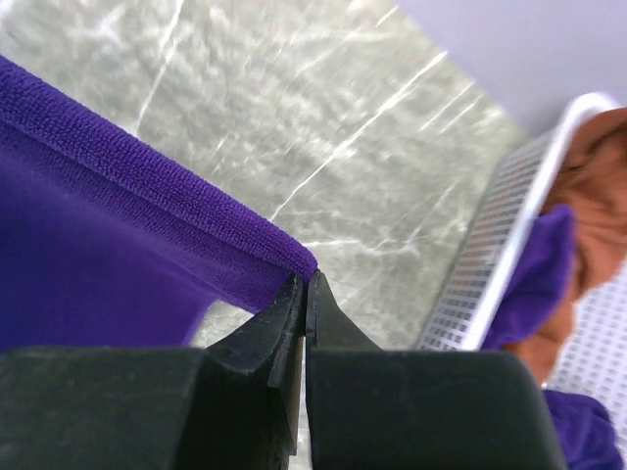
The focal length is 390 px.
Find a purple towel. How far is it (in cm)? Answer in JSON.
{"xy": [539, 283], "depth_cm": 33.2}
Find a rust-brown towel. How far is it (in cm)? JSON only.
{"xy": [591, 181], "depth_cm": 34.3}
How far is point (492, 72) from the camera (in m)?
0.39
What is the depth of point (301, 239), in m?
0.35
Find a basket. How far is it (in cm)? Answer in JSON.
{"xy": [591, 369], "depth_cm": 43.6}
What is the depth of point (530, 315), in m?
0.34
